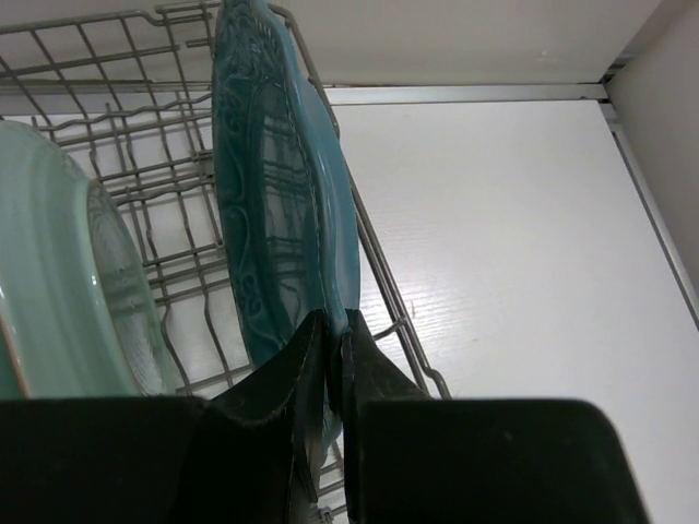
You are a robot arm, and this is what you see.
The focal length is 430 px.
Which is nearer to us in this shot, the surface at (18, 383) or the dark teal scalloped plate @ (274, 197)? The surface at (18, 383) is in front.
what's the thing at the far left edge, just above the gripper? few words a pale mint green plate
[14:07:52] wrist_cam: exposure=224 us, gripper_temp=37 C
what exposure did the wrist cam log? The wrist cam logged an exposure of 224 us.
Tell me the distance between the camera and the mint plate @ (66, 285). Its depth is about 14.6 centimeters.
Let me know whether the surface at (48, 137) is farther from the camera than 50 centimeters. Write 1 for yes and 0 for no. 0
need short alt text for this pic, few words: Gripper holding a teal plate in a wire rack
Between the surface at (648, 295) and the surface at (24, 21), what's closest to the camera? That would be the surface at (24, 21).
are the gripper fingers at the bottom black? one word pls Yes
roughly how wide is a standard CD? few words about 12 cm
